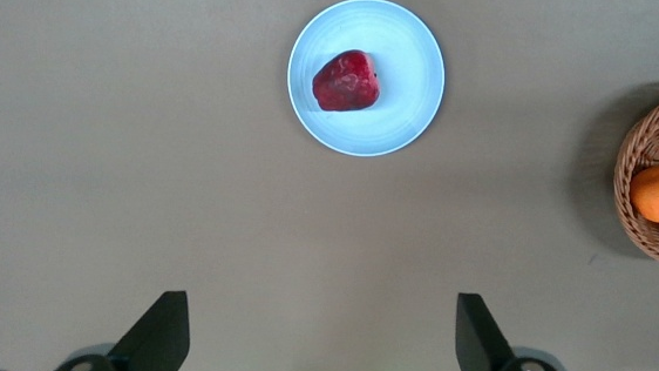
In the wrist view, the vertical jog that puts the tool tip in line with the dark red apple at column 345, row 85 is 10.3 cm up.
The side offset from the fingertips to the dark red apple at column 345, row 85 works out to 0.3 cm right.
The dark red apple at column 345, row 85 is at a depth of 53.5 cm.
